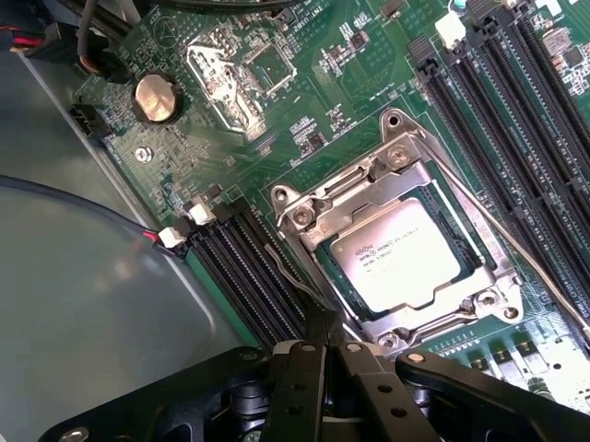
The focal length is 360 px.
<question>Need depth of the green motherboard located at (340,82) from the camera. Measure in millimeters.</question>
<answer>About 145 millimetres.</answer>
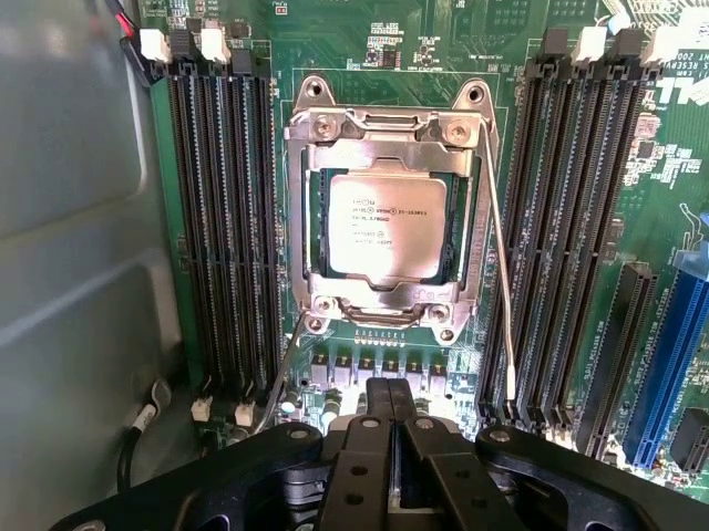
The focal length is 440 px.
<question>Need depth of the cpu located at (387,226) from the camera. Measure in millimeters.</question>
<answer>About 163 millimetres.</answer>
